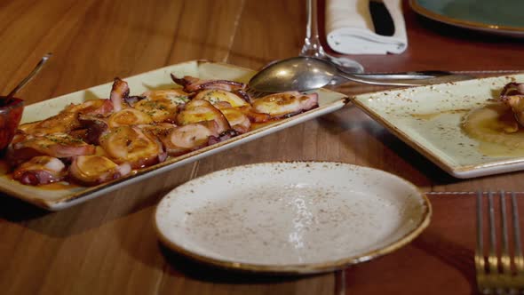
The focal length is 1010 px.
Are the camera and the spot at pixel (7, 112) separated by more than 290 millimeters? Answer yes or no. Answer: yes
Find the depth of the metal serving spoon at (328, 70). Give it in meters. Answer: I'd estimate 0.91 meters.
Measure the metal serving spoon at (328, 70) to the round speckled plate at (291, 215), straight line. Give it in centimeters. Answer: That's roughly 29 centimeters.
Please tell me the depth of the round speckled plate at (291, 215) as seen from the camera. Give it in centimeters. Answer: Looks like 64 centimeters.
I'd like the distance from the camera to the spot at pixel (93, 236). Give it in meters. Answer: Close to 0.66 meters.
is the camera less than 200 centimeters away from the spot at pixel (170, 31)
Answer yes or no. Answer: yes
